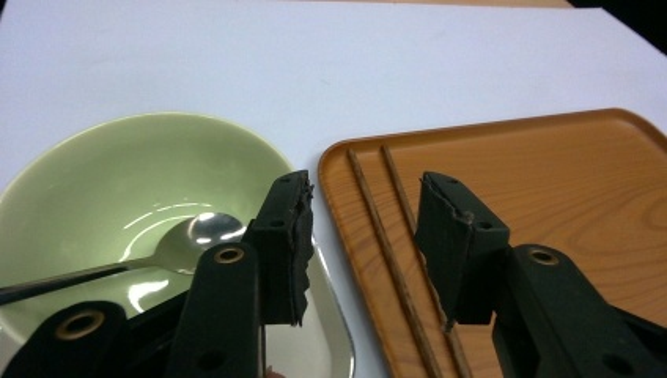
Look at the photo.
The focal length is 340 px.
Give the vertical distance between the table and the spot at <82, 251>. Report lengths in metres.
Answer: 0.025m
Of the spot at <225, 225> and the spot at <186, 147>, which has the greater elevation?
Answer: The spot at <186, 147>
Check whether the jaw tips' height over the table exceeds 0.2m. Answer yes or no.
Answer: No
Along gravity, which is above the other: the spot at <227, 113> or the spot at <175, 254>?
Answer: The spot at <175, 254>
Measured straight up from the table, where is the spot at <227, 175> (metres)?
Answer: 0.036m
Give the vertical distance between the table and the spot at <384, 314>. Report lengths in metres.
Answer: 0.000m
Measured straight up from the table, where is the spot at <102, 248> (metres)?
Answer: 0.017m
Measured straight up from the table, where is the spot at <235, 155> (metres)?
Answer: 0.050m
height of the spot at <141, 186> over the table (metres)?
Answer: 0.031m
